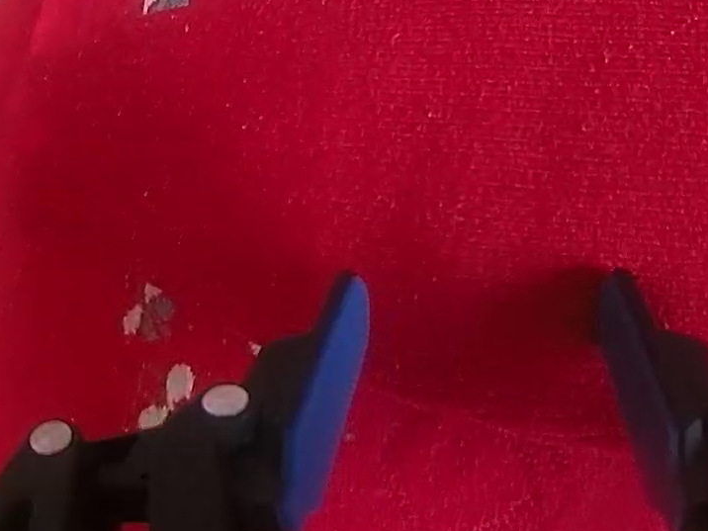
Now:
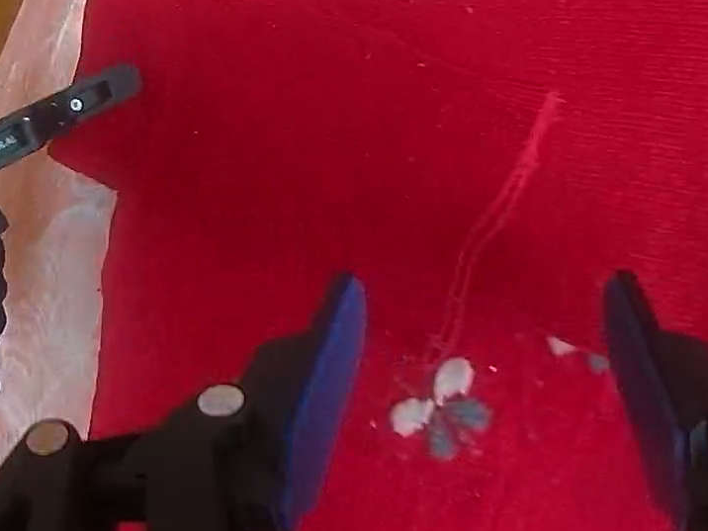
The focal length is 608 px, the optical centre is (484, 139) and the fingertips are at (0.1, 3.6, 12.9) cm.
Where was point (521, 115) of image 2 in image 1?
[221, 127]
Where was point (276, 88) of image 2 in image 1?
[47, 118]
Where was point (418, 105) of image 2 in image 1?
[147, 128]
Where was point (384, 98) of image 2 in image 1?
[121, 120]
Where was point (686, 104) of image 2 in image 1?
[361, 100]
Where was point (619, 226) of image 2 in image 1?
[296, 229]
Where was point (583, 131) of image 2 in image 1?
[269, 137]
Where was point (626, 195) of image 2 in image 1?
[303, 197]
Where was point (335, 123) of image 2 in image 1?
[86, 147]
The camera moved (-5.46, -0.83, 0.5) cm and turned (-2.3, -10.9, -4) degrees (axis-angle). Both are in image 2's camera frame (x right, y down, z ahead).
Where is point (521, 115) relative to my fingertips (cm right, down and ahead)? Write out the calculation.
In image 1: (221, 127)
Lens distortion: too large to triangulate
Estimated depth ≈ 17.2 cm
Right of the camera = (x − centre x) × depth / focal length = (521 − 484) × 17.2 / 608 = 1.0 cm
Down from the camera = (y − centre y) × depth / focal length = (115 − 139) × 17.2 / 608 = -0.7 cm
Offset = (right, down, depth) − fingertips = (1.0, -0.7, 17.2) − (0.1, 3.6, 12.9) = (0.9, -4.3, 4.3) cm
Is that point where the fingertips would close? no
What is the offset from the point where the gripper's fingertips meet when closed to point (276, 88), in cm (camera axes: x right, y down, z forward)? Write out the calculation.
In image 1: (47, 118)
Lens distortion: too large to triangulate
Estimated depth ≈ 22.5 cm
Right of the camera ≈ -8.0 cm
Down from the camera ≈ -2.0 cm
Offset = (right, down, depth) − fingertips = (-8.0, -2.0, 22.5) − (0.1, 3.6, 12.9) = (-8.1, -5.6, 9.6) cm
Is that point where the fingertips would close? no
